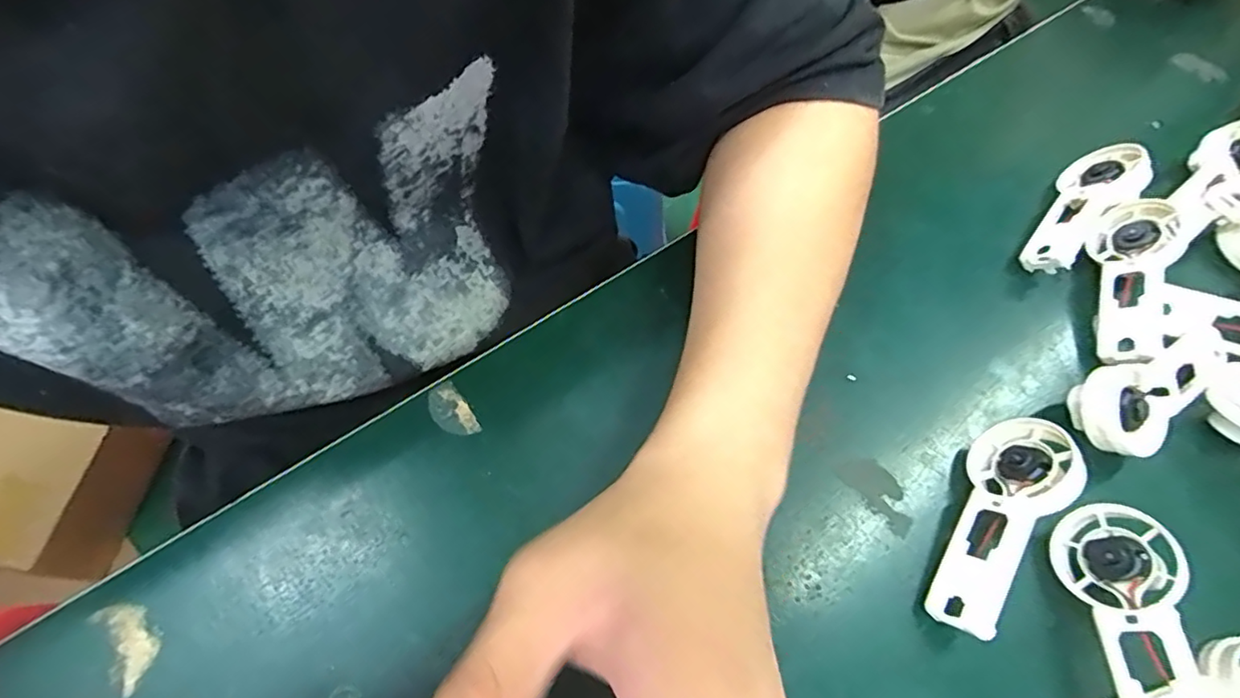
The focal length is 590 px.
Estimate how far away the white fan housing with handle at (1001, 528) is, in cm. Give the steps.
Edge pixels: (1054, 422), (934, 620)
Real size ≈ 9.3 cm
Apparent size = √((1054 − 934)² + (620 − 422)²) = 232 px
Depth = focal length × real size / apparent size = 590 × 9.3 / 232 = 23.7 cm
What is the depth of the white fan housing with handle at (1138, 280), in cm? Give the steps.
Edge pixels: (1133, 201), (1149, 360)
Real size ≈ 8.0 cm
Apparent size = √((1149 − 1133)² + (360 − 201)²) = 160 px
Depth = focal length × real size / apparent size = 590 × 8.0 / 160 = 29.5 cm
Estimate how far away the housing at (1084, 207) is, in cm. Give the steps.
Edge pixels: (1141, 144), (1022, 267)
Real size ≈ 9.3 cm
Apparent size = √((1141 − 1022)² + (267 − 144)²) = 171 px
Depth = focal length × real size / apparent size = 590 × 9.3 / 171 = 32.1 cm
